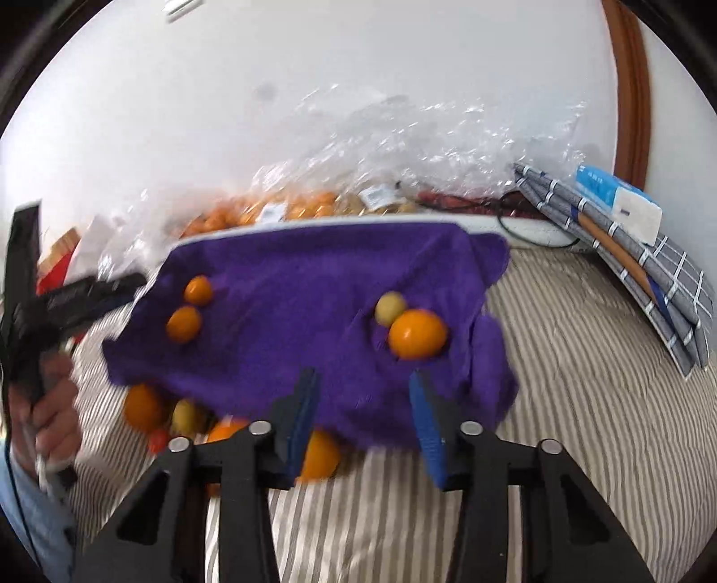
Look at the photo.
1. Can you see whether the purple towel at (322, 286) or the yellow-green fruit at (389, 307) is farther from the camera?
The purple towel
2. Can you see whether point (528, 370) or point (308, 268) is farther from the camera?
Point (308, 268)
3. Can you see whether point (239, 343) or point (513, 415) is farther from the camera?
Point (239, 343)
4. Can you see whether the larger orange at (416, 334) or point (303, 293) is farther from the camera?
Point (303, 293)
